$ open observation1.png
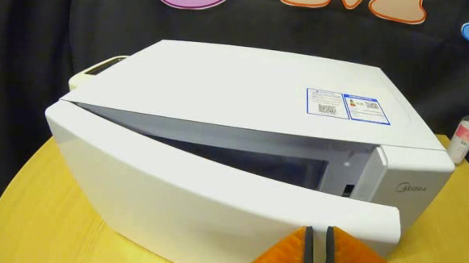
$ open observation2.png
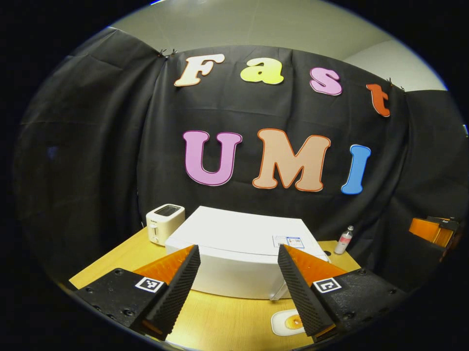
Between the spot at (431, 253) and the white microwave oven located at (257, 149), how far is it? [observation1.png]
About 35.1 centimetres
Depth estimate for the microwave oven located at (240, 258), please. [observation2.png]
About 28.8 centimetres
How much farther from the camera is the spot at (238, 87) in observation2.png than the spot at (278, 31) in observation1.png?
13.4 centimetres
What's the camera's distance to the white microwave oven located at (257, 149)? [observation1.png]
About 21.6 centimetres
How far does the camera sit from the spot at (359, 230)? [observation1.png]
About 12.6 centimetres
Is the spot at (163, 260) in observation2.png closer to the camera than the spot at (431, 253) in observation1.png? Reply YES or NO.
YES
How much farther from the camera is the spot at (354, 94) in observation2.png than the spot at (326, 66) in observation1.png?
21.3 centimetres
